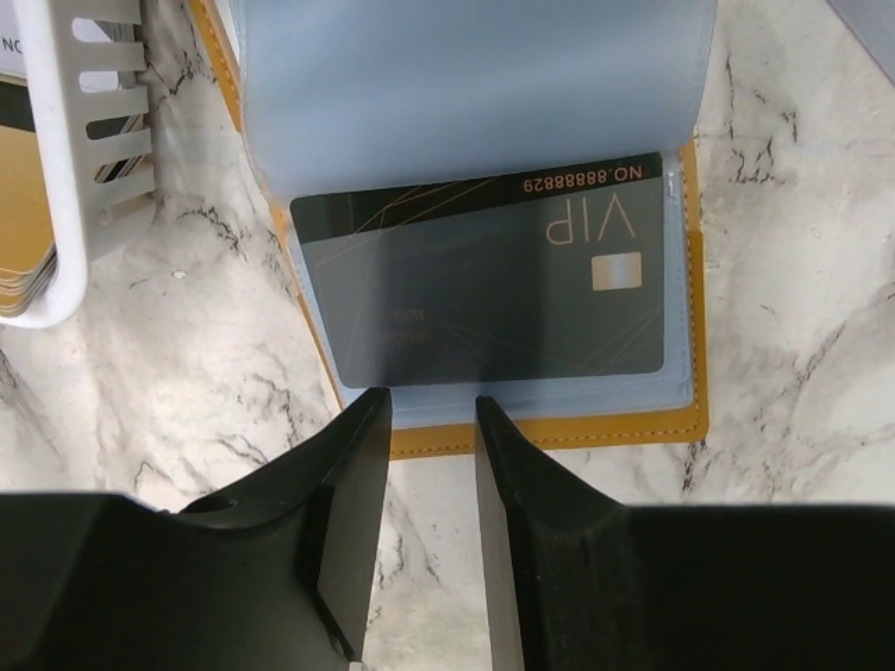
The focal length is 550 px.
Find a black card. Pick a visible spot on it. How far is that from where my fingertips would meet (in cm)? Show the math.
Where the fingertips would meet: pixel (427, 411), depth: about 14.9 cm
Black card: pixel (526, 276), depth: about 13.0 cm
Ahead = object depth - fingertip depth = 13.0 - 14.9 = -1.9 cm
Right of the fingertips: about 2.4 cm
Down from the fingertips: about -3.4 cm
Straight-line distance = sqrt(ahead^2 + right^2 + down^2) = sqrt((-1.9)^2 + 2.4^2 + (-3.4)^2) = 4.6 cm
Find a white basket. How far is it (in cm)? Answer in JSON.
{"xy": [94, 215], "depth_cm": 12.1}
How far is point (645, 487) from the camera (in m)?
0.17
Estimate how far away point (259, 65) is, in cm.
11.8
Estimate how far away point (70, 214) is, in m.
0.11
